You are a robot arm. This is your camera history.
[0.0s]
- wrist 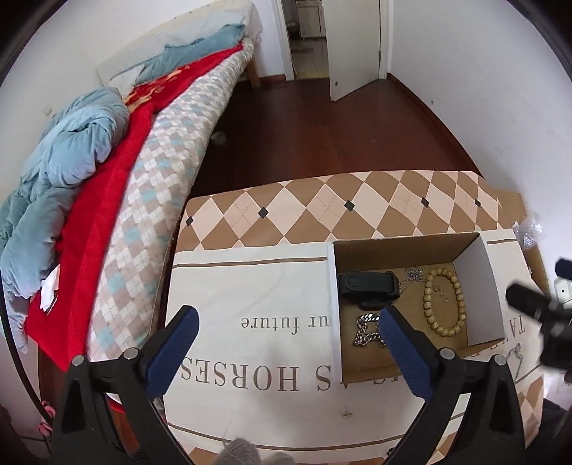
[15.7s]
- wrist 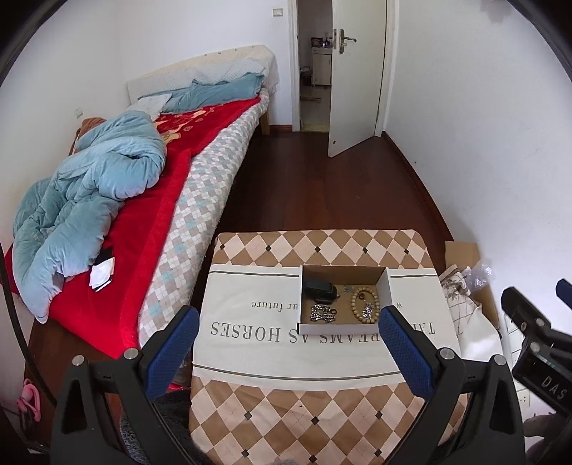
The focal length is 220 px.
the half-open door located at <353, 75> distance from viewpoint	1.26 m
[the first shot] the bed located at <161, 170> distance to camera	0.40 m
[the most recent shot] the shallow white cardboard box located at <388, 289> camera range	0.39 m
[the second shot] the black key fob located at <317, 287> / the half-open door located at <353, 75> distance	1.66 m
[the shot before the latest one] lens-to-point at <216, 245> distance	0.29 m
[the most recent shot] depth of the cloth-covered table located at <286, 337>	0.41 m
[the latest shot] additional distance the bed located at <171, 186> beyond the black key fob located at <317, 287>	0.23 m
